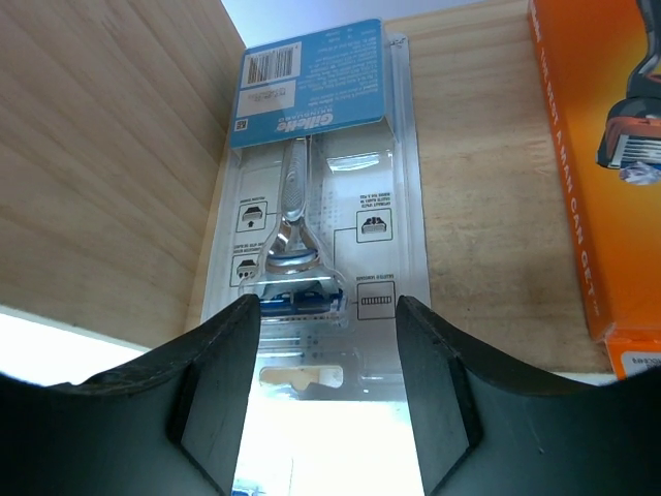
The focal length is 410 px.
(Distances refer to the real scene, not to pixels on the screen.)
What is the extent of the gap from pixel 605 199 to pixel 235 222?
159 mm

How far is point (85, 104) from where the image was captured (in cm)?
14.3

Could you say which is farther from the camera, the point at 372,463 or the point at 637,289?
the point at 372,463

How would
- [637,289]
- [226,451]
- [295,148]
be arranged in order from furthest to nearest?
[295,148] > [637,289] > [226,451]

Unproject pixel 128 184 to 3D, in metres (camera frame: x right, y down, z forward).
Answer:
(-0.080, -0.025, 0.162)

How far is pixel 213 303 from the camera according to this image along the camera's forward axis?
0.630 feet

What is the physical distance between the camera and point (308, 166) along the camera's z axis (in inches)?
7.84

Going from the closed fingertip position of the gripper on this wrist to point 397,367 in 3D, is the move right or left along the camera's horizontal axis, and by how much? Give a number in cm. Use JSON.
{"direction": "right", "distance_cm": 3.0}

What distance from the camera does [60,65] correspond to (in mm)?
135

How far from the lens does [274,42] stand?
9.07 inches

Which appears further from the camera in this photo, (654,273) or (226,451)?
(654,273)

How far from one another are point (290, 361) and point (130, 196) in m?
0.094

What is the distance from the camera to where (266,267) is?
0.618ft

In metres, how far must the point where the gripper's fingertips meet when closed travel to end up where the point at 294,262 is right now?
0.037

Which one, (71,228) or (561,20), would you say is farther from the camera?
(561,20)

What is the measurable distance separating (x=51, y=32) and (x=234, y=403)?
132 millimetres

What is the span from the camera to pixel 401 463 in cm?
33.0

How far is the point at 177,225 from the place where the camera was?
0.624 ft

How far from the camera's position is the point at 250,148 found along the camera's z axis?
0.224m

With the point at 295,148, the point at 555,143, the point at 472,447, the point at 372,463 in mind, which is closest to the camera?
the point at 472,447

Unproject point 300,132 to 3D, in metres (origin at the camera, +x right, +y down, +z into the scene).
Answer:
(-0.014, -0.056, 0.199)

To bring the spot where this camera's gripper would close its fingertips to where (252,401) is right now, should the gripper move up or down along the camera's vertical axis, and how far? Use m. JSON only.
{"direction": "down", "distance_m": 0.047}

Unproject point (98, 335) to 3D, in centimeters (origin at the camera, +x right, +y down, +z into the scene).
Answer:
(-8.4, 3.2, 14.7)

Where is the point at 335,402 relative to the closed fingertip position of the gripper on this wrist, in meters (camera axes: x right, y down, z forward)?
(0.006, 0.044, 0.014)

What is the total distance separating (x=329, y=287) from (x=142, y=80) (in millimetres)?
119

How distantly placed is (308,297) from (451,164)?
0.091m

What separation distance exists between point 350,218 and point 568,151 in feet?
0.304
